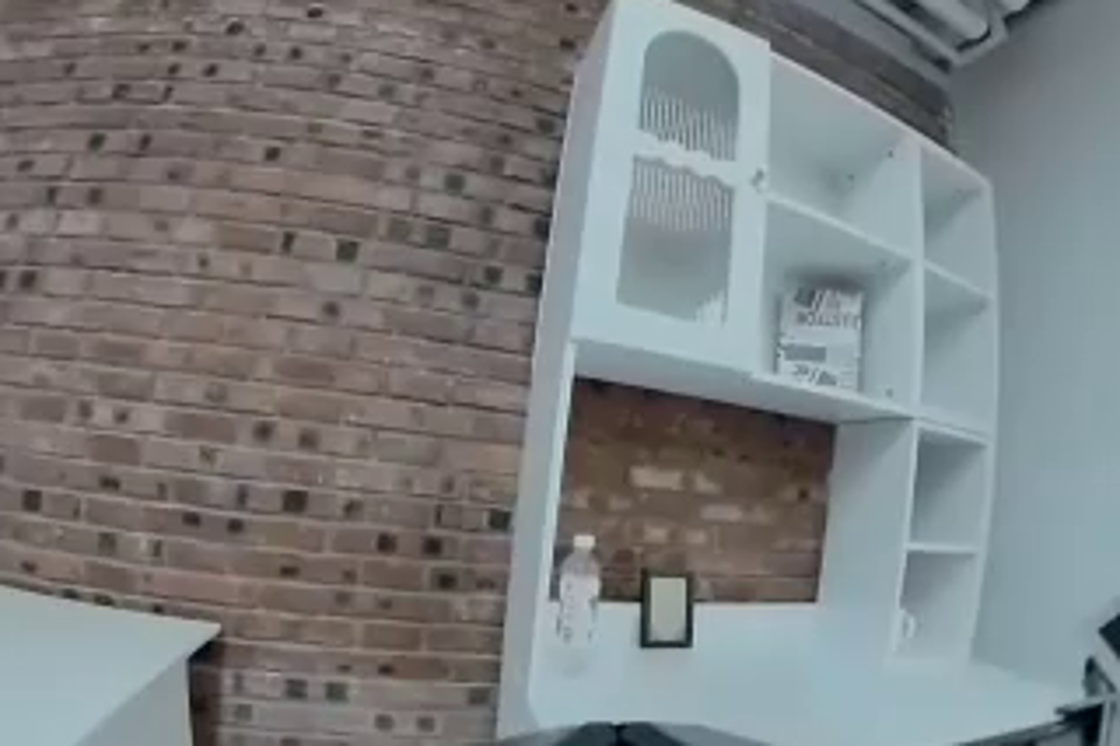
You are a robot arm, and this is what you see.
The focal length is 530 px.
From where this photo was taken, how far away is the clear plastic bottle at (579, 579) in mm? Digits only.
795

